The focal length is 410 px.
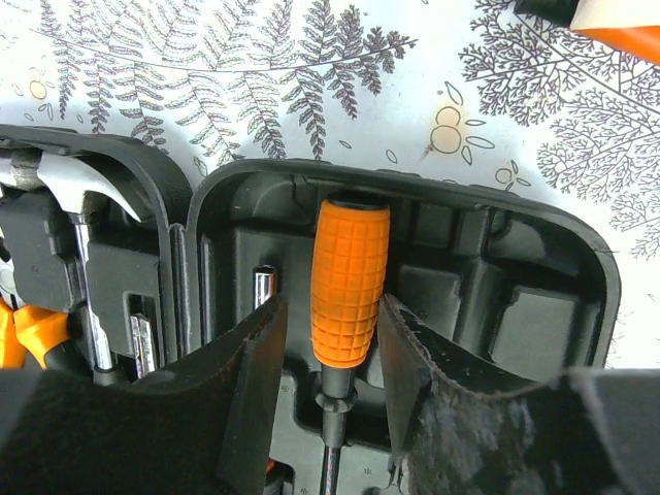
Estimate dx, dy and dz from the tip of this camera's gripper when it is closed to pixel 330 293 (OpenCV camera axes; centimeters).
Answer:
(0.0, -0.5, -1.2)

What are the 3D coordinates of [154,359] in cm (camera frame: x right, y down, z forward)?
(-8.1, 4.8, 18.0)

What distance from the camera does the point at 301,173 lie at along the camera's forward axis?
0.129m

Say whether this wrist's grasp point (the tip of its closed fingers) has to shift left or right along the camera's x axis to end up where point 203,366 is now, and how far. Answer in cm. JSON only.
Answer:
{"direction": "left", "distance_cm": 2.5}

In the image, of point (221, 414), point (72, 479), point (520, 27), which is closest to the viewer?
point (72, 479)

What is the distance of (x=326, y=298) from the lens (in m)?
0.139

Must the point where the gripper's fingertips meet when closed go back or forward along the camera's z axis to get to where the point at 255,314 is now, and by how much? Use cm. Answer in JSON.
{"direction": "back", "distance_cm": 3.0}

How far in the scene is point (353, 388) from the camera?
0.533 feet

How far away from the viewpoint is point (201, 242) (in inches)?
5.88

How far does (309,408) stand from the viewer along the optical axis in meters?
0.177

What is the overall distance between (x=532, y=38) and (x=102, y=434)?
5.96 inches

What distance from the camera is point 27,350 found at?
213mm

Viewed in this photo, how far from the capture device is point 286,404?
17.3 cm

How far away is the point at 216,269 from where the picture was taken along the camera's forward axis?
0.512 ft

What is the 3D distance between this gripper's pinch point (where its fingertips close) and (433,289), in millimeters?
37

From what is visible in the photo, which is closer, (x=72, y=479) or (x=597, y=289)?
(x=72, y=479)

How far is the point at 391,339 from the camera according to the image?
0.360 feet

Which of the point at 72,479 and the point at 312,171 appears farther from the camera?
the point at 312,171

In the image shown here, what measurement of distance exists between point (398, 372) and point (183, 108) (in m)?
0.136

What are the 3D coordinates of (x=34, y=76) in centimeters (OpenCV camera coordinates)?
(-13.4, -7.8, 17.9)

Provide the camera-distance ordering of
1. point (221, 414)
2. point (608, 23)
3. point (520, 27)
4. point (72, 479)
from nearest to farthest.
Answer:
point (72, 479)
point (221, 414)
point (608, 23)
point (520, 27)

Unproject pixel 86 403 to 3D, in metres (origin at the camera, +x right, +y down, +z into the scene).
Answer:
(-0.021, 0.013, 0.035)

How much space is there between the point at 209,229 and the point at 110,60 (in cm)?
8.8

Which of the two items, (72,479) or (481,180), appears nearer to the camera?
(72,479)

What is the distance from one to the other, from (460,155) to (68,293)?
17.7cm

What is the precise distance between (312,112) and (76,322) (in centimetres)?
16.1

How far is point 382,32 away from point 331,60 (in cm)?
2.0
